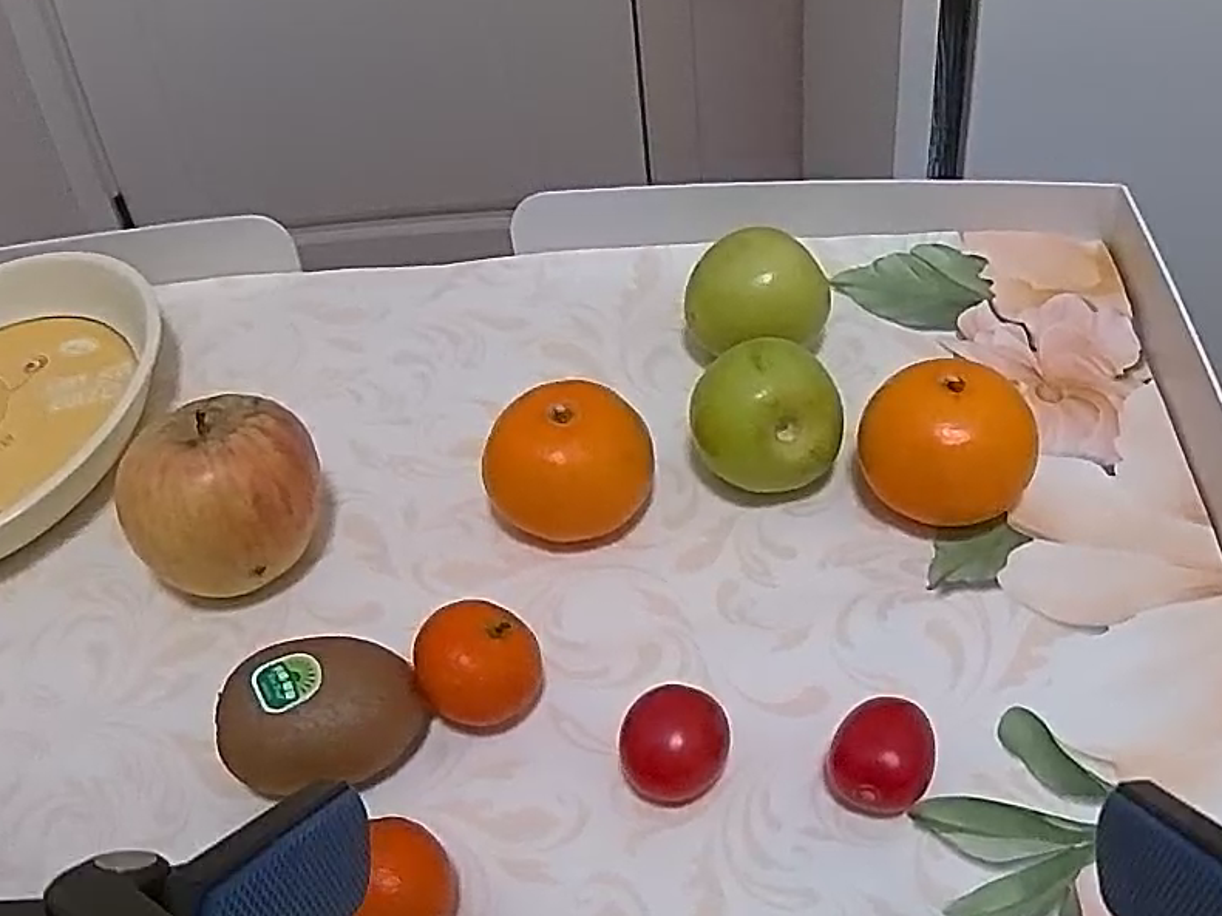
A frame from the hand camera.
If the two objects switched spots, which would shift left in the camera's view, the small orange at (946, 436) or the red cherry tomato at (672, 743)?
The small orange.
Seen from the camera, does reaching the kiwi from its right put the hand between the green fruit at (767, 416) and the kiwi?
Yes.
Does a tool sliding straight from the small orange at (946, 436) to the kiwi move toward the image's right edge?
No.
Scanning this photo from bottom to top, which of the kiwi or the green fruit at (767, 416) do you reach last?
The green fruit.
